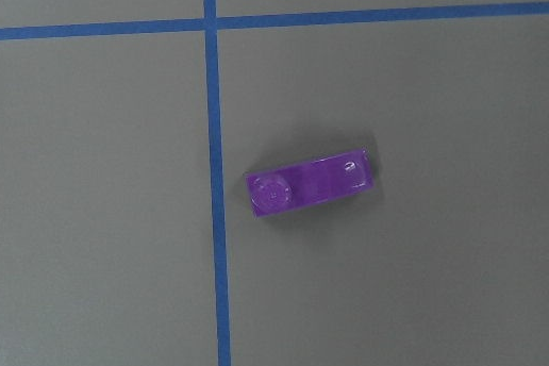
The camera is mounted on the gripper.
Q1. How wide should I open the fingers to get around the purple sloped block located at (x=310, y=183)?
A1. From the image, the width of the purple sloped block located at (x=310, y=183) is estimated at 1.2in.

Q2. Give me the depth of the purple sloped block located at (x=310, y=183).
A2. As far as I can tell, the purple sloped block located at (x=310, y=183) is 13.8in from the camera.

